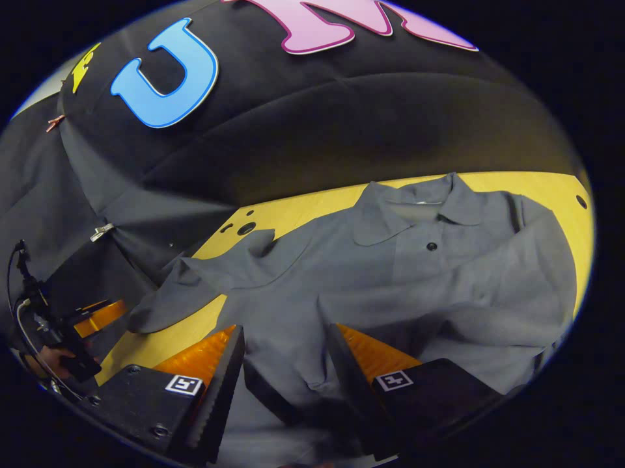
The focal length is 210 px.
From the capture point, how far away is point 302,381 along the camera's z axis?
0.505 feet

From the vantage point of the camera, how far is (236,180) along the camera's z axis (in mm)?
477

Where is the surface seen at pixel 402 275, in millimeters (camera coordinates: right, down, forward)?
(107, 54, 228)

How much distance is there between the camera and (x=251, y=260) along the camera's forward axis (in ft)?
1.117

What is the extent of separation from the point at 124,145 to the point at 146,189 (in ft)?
0.655

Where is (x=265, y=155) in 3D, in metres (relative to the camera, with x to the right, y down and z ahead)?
(-0.091, -0.187, 0.397)

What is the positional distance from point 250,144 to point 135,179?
0.479 meters

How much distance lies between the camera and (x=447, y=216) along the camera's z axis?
249mm

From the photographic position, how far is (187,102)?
282mm

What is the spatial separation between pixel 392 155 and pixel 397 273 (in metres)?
0.245

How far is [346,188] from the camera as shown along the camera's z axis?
0.442 m

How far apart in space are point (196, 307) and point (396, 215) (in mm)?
371

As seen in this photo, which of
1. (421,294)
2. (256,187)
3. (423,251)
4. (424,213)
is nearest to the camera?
(421,294)

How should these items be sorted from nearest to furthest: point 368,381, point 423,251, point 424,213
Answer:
point 368,381 → point 423,251 → point 424,213

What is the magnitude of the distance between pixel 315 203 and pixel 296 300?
260mm

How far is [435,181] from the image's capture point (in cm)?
31.3

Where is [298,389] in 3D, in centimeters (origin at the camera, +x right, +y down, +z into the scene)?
(-0.6, 16.4, 14.5)

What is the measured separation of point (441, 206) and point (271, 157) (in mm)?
333

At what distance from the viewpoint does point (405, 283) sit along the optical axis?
216 millimetres

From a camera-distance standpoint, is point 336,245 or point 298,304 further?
point 336,245

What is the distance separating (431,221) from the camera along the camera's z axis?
26.8 centimetres

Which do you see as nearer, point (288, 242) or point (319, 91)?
point (319, 91)

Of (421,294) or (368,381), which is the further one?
(421,294)
